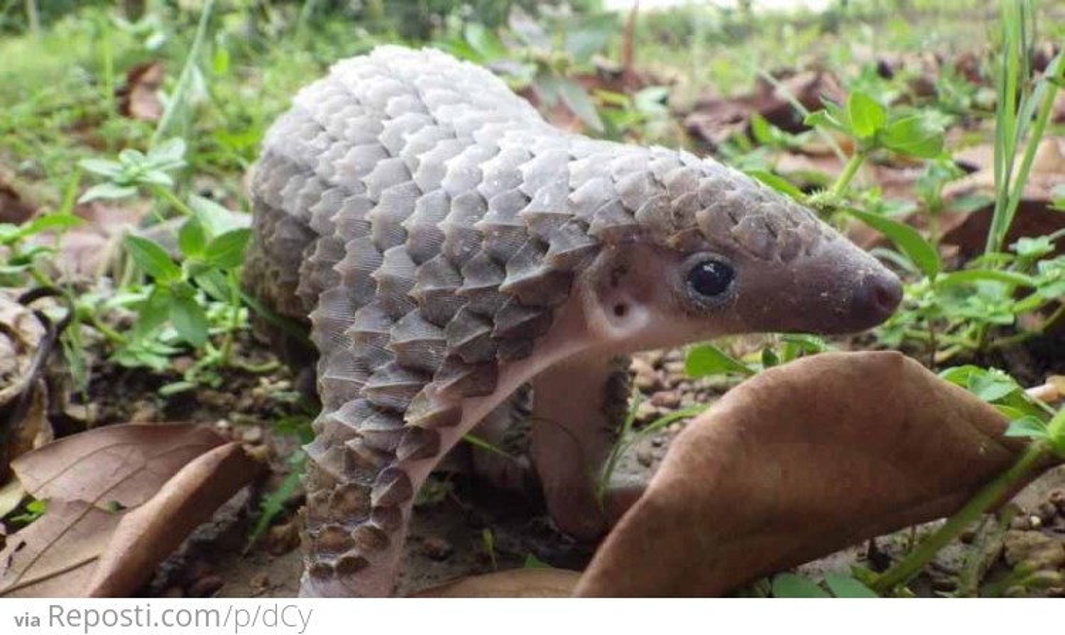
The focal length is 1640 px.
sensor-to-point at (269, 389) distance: 19.9 inches
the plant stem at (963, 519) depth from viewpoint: 13.5 inches
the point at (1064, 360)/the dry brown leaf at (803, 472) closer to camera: the dry brown leaf at (803, 472)
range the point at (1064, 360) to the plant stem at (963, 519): 6.2 inches
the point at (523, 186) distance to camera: 14.4 inches
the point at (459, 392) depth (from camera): 14.0 inches
